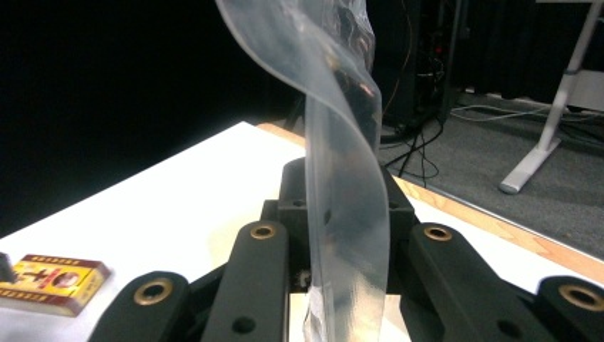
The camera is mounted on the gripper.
For my depth test, please say which of the spot at pixel (473, 99) and the spot at pixel (180, 231) is the farther object.
A) the spot at pixel (473, 99) B) the spot at pixel (180, 231)
A
Checking: how far is the spot at pixel (571, 133) from my camera right now?
A) 1.50 meters B) 0.78 meters
A
Give the depth of the spot at pixel (549, 220) relative to the camera.
A) 2.30 meters B) 4.68 meters C) 1.13 meters D) 9.51 meters
C
How far into the scene is the spot at pixel (225, 60), counting from the camera?
A) 1.27 meters B) 0.71 meters C) 2.28 meters
A
Range to the spot at pixel (519, 100)?
A) 0.87 meters B) 0.41 meters C) 1.83 meters
C
Now find how far the spot at pixel (225, 60) is from the spot at pixel (180, 231).
A) 0.36 meters B) 0.60 meters C) 1.68 meters D) 1.01 meters
D
Estimate the distance between the camera and the spot at pixel (235, 183).
A) 1.07 meters B) 0.24 meters C) 0.51 meters D) 0.12 meters
C
